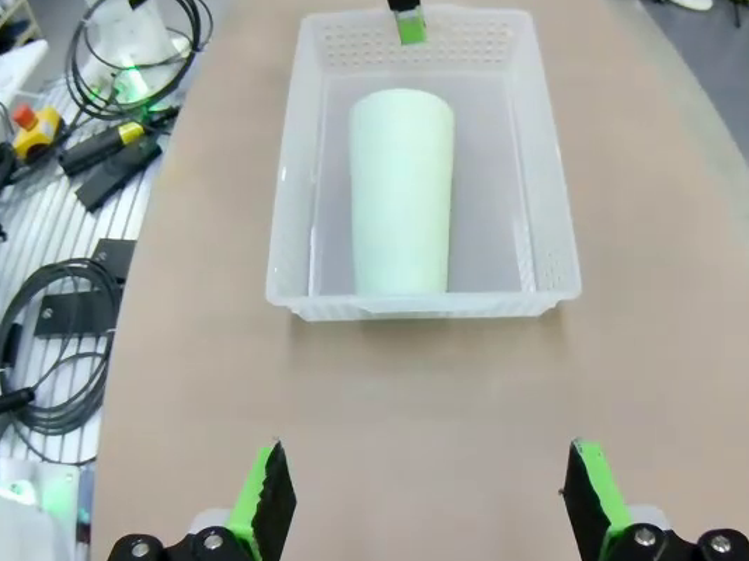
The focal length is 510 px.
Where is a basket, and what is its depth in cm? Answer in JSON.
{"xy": [514, 258], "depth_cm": 43.1}
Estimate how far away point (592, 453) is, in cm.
13.9
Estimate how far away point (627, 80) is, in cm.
56.3
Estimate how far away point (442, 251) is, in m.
0.365
